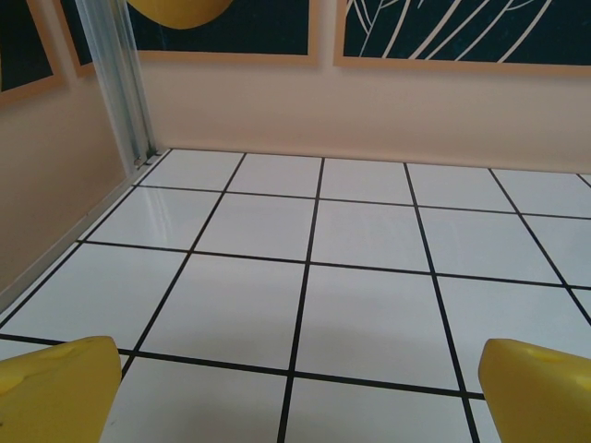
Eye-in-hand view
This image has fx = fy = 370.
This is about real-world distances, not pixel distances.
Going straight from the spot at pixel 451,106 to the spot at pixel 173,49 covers 0.347 m.
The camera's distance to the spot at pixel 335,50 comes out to 0.423 m.
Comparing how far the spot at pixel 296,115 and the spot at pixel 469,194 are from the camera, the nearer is the spot at pixel 469,194.
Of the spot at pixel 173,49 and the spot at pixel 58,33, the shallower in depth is the spot at pixel 58,33.
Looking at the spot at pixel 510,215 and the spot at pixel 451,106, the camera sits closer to the spot at pixel 510,215.
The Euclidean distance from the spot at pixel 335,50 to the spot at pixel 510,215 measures 0.263 m.
